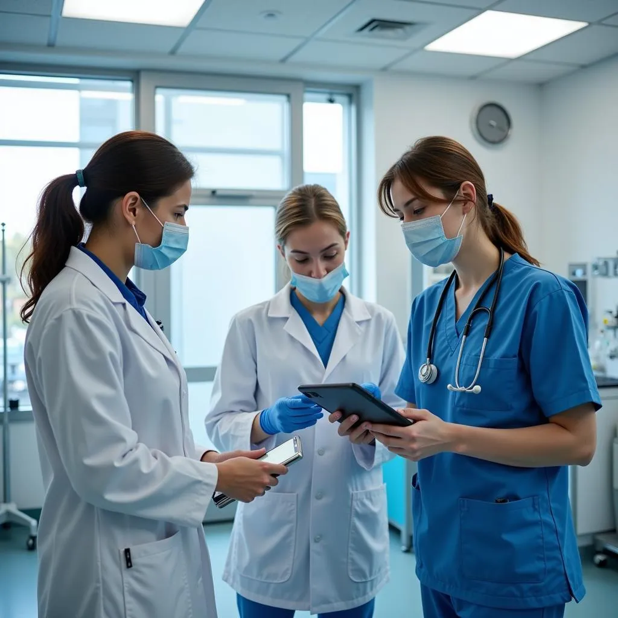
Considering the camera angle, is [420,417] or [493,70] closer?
[420,417]

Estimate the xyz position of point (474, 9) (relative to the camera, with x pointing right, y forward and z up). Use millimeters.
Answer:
(743, 3012, 1349)

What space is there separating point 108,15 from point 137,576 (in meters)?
2.68

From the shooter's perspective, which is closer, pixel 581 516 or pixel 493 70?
pixel 581 516

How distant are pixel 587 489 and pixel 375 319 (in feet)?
6.17

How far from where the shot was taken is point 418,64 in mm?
3805

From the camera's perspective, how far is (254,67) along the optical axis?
12.1 ft

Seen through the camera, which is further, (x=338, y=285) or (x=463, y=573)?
(x=338, y=285)

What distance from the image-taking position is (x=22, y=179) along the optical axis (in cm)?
372

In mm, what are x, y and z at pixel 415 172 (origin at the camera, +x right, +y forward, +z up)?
(216, 1359, 278)

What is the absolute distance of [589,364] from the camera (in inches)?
48.3

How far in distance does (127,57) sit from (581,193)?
2.65 metres

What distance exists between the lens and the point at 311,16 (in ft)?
9.96

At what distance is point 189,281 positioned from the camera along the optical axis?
384 centimetres

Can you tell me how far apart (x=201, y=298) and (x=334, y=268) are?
223 cm

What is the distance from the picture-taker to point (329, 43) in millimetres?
3404

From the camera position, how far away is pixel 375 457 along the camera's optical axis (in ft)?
5.31

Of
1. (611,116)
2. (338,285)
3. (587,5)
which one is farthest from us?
(611,116)

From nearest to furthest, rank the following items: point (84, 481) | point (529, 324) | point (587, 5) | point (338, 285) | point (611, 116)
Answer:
1. point (84, 481)
2. point (529, 324)
3. point (338, 285)
4. point (587, 5)
5. point (611, 116)

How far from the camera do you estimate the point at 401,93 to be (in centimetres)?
397

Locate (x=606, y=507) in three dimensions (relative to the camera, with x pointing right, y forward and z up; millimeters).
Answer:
(1401, 3146, -935)

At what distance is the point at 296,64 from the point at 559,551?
10.4 feet

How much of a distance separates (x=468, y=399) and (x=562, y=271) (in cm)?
306
